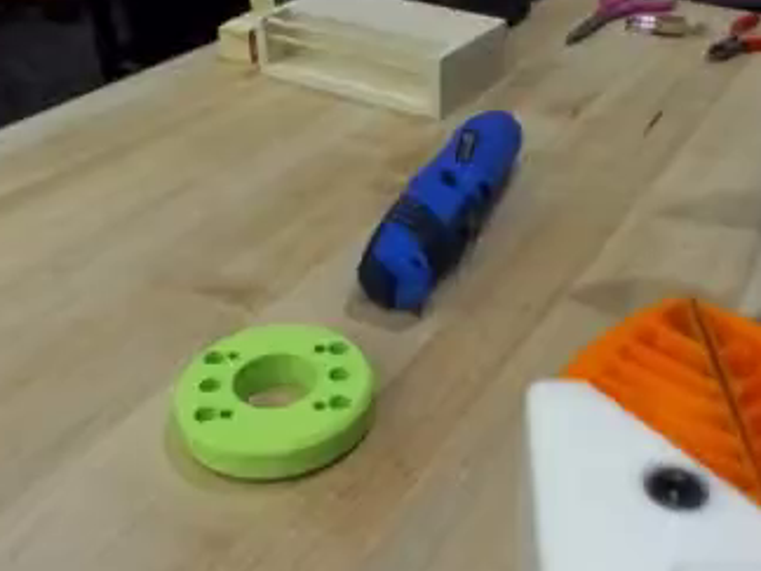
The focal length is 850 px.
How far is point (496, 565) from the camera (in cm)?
33.5
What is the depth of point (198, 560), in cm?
33.3
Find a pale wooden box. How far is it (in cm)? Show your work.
Location: (407, 55)
Edges: (262, 25), (498, 75)
Size in pixels = sqrt((498 - 262)^2 + (75 - 25)^2) = 241 px
True size: about 21.0 cm
Depth = focal length * true size / size in pixels = 850 * 21.0 / 241 = 74.1 cm
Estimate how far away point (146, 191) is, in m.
0.572
